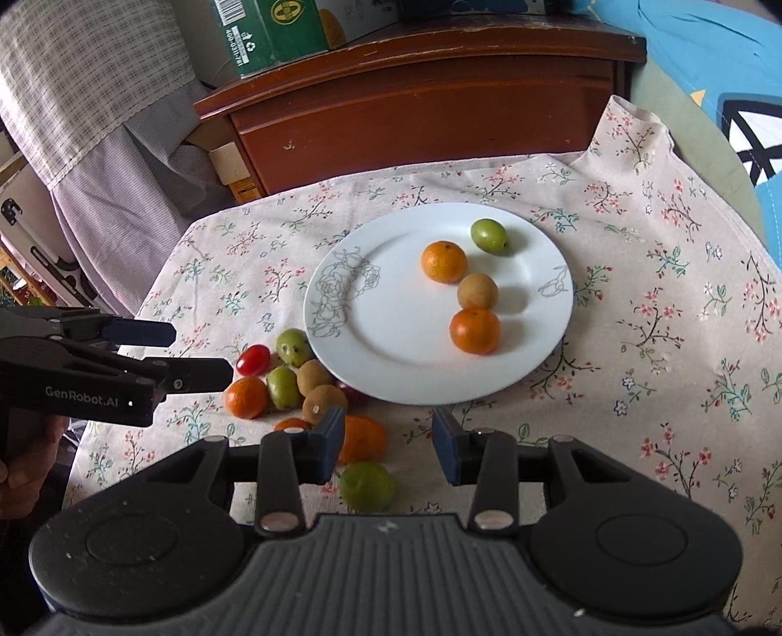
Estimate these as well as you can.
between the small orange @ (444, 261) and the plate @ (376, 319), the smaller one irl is the small orange.
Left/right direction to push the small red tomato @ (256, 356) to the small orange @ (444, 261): right.
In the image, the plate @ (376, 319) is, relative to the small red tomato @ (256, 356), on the right.
